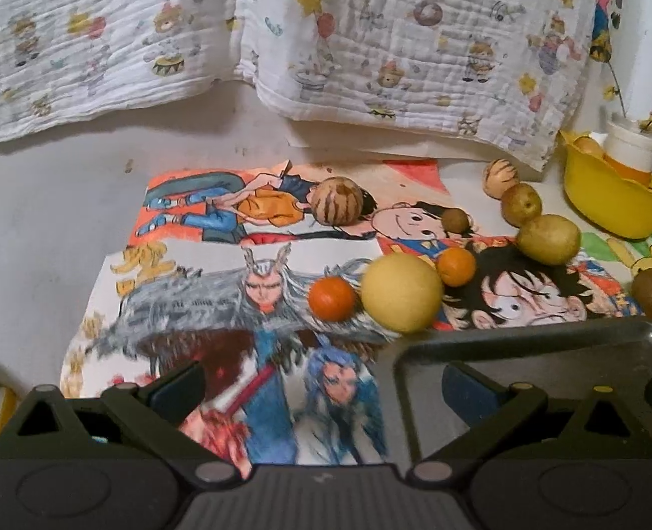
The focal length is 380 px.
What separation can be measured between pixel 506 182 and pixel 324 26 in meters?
0.296

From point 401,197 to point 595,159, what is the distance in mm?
268

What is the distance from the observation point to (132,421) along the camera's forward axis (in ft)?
0.242

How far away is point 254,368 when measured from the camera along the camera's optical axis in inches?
8.76

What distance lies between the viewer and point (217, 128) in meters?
0.412

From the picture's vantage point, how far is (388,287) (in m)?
0.245

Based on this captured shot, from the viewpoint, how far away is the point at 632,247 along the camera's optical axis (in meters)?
0.397

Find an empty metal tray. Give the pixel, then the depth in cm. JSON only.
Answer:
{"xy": [546, 341], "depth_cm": 25.0}

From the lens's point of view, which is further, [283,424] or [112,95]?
[112,95]

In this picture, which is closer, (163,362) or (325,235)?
(163,362)

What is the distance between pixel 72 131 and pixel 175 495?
476mm

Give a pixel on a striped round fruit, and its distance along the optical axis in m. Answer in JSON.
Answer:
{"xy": [337, 200], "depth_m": 0.355}

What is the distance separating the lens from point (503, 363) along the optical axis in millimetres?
244

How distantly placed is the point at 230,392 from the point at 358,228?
8.81 inches

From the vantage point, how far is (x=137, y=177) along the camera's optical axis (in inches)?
16.72

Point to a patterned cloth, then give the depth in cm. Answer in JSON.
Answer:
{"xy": [270, 26], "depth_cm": 29.3}

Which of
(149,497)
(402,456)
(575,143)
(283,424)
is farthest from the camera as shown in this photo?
(575,143)

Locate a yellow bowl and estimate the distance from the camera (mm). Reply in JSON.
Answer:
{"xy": [616, 198], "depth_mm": 369}

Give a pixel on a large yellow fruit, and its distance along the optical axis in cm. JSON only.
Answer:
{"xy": [401, 294], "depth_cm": 24.3}

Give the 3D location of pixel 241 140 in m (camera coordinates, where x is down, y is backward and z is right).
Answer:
(-0.153, -0.428, -0.103)

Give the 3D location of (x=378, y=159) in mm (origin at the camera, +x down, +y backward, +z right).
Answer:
(-139, -470, 68)

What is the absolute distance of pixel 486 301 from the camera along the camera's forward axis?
0.301 meters
